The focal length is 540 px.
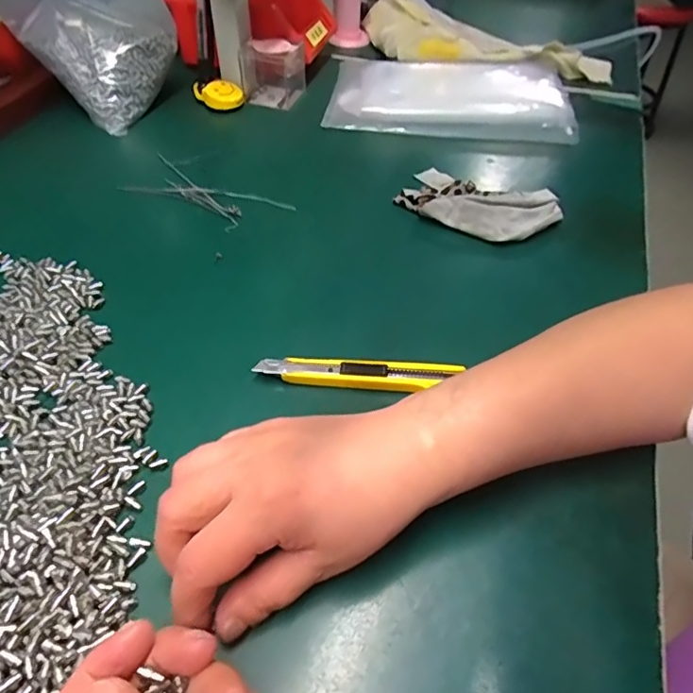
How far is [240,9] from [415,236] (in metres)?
0.306

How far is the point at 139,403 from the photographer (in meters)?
0.321

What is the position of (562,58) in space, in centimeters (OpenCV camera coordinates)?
(26.5, -35.4, 65.7)

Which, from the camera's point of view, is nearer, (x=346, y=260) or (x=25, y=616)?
(x=25, y=616)

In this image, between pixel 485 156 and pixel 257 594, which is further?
pixel 485 156

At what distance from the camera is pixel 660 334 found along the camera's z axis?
281 mm

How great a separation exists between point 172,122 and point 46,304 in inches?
13.47

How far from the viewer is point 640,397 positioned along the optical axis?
0.271 metres

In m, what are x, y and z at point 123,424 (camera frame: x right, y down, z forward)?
(-0.130, 0.045, 0.311)

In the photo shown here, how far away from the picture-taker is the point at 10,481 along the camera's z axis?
28.3cm

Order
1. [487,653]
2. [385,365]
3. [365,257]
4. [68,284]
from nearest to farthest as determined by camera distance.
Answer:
[487,653] → [385,365] → [68,284] → [365,257]

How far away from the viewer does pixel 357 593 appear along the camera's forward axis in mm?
254

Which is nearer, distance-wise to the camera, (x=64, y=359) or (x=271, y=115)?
(x=64, y=359)

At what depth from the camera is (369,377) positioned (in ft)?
1.077

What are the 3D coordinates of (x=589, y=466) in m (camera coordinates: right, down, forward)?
(0.132, 0.065, 0.290)

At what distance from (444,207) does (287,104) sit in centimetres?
26.8

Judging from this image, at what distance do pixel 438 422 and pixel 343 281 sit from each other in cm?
39.9

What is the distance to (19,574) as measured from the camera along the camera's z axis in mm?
246

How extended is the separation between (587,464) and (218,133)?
20.95 inches

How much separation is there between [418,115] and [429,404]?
41.7 cm

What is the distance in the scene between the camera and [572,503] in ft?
0.923

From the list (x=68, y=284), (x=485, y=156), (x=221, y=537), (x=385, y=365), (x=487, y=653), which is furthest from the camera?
(x=485, y=156)

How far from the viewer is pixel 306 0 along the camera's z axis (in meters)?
0.675
